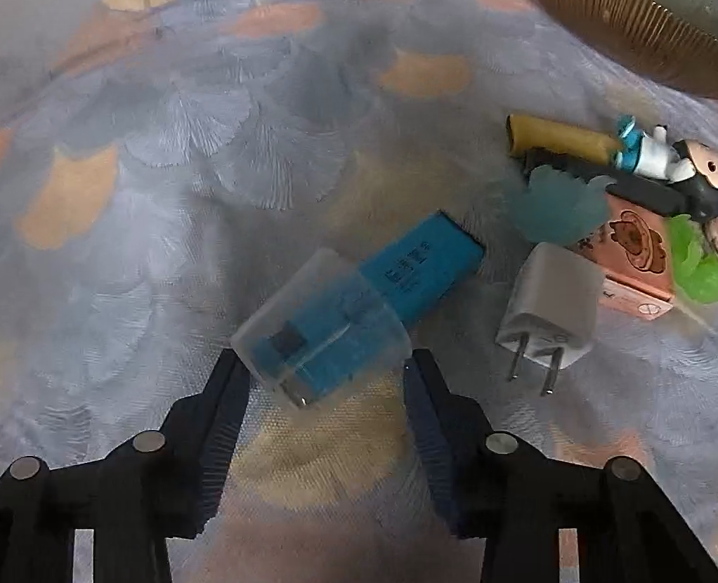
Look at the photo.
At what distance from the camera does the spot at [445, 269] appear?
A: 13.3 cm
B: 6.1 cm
A
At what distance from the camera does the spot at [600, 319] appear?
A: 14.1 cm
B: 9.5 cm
A
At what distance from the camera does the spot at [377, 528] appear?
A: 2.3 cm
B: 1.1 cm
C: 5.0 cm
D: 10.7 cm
D
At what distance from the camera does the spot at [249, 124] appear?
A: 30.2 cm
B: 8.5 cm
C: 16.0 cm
C
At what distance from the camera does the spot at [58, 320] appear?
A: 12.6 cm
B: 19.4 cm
A
